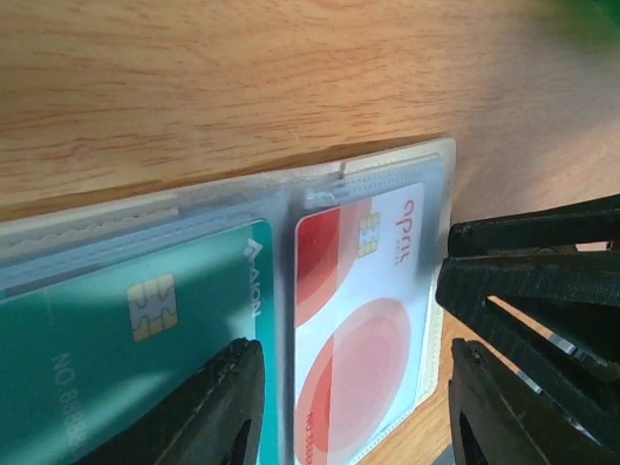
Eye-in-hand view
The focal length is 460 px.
how far sideways is the teal plastic card near (84, 351) from the tool tip
A rough figure will do.
Answer:
left by 46 millimetres
How far should you strafe to line up with the white VIP card near (361, 293)? A rough figure will do.
Answer:
right by 1 millimetre
Looking down the gripper's axis, how far ahead of the tips is the white VIP card near (361, 293)? A rough figure will do.
Answer:
around 38 millimetres
Given the wrist camera frame, should the end effector be moved up or down to point directly at the teal plastic card near (84, 351)?
Answer:
up
distance camera the teal plastic card near (84, 351)
A rough figure will do.
Answer:
around 77 millimetres
